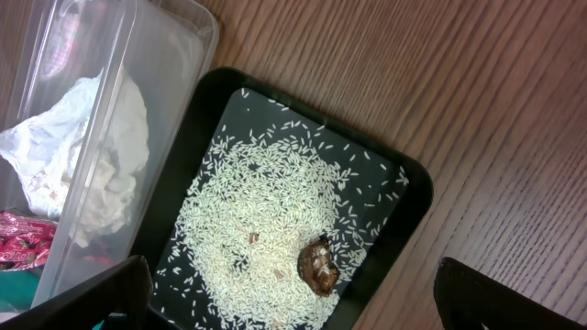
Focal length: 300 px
In three-dimensional space, how far apart are the spot at pixel [410, 270] and the spot at pixel [149, 257]?
a. 11.4 centimetres b. 16.6 centimetres c. 24.1 centimetres d. 7.9 centimetres
c
Check if the spot at pixel [72, 56] is closer to camera than the spot at pixel [444, 48].
a. No b. Yes
a
Estimate depth: the spot at pixel [149, 257].
a. 86.7 centimetres b. 29.1 centimetres c. 16.8 centimetres d. 50.2 centimetres
b
Compute the norm of the vector from the spot at pixel [541, 301] to the spot at pixel [469, 126].
a. 8.6 centimetres b. 14.4 centimetres
b
From where this photo was taken, how far away is the spot at pixel [282, 147]?
a. 10.9 centimetres b. 25.5 centimetres c. 7.1 centimetres d. 16.6 centimetres
b
Give the depth of the spot at pixel [410, 270] relative to the camera.
a. 24.4 centimetres b. 46.5 centimetres
a
